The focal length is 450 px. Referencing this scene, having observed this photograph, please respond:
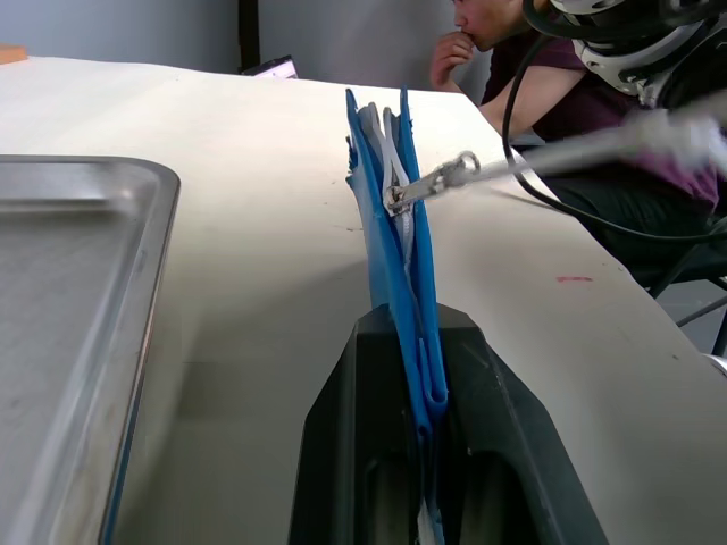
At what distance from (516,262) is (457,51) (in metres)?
0.864

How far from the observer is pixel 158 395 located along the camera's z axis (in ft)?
0.520

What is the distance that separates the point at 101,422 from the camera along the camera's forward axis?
114mm

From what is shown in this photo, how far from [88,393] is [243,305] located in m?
0.070

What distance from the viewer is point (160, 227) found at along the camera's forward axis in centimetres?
19.9

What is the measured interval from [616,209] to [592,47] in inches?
29.27

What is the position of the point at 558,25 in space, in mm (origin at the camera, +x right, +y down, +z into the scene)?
(101, -131, 234)

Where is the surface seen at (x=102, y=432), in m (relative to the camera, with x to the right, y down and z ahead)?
(-0.067, 0.040, 0.112)

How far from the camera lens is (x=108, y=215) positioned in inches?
10.00

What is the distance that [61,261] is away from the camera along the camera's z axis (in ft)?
0.712

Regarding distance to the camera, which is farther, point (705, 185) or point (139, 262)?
point (705, 185)

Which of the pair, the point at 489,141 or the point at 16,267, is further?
the point at 489,141

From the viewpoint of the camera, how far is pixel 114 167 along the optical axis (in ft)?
0.816

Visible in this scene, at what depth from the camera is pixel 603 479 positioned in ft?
0.458

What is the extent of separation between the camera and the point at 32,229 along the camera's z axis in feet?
0.779

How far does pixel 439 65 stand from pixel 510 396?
3.460 feet

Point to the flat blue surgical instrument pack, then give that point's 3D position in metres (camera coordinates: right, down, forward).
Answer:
(391, 260), at (0.004, -0.002, 0.082)
